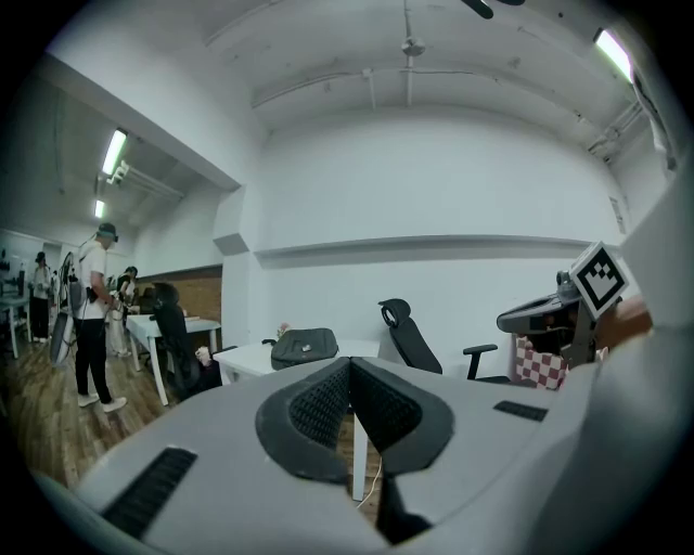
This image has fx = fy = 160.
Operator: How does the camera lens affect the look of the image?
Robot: The fisheye-style lens bends straight lines and leaves the corners of the image dark.
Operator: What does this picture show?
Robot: A wide-angle view from a gripper shows a white-walled room with desks, office chairs, a dark bag on a white table, and several people standing on the left.
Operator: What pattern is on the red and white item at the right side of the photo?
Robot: It has a checkered pattern of red and white squares.
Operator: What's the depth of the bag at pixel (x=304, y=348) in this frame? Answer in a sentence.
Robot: The photo places the bag at pixel (x=304, y=348) at a depth of 0.784 m.
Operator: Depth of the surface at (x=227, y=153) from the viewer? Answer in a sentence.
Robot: The scene depth at the surface at (x=227, y=153) is 1.065 m.
